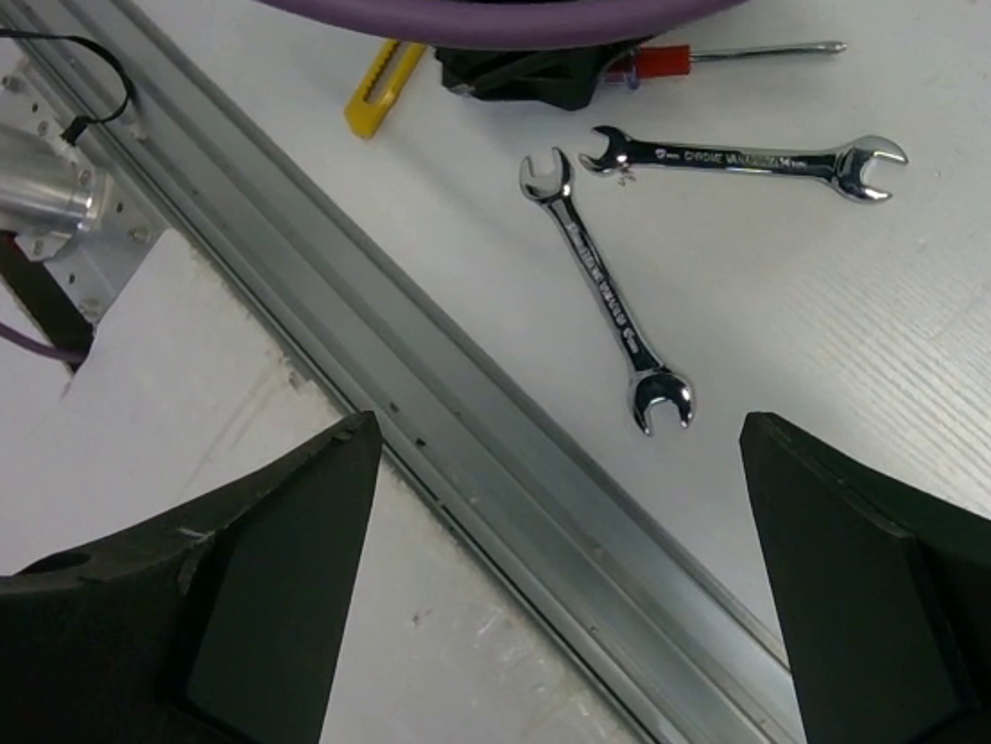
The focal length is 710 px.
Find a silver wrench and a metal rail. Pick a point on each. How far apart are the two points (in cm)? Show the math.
Silver wrench: at (656, 384), depth: about 33.0 cm
Metal rail: at (649, 622), depth: about 33.2 cm
Gap in the image plane: about 11.3 cm
Depth gap = 33.2 - 33.0 = 0.2 cm
Distance = sqrt(gap in the image plane^2 + depth gap^2) = sqrt(11.3^2 + 0.2^2) = 11.3 cm
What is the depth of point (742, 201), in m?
0.327
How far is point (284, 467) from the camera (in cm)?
11.3
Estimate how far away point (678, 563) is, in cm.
32.6
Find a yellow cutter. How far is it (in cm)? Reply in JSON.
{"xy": [366, 112], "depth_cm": 39.6}
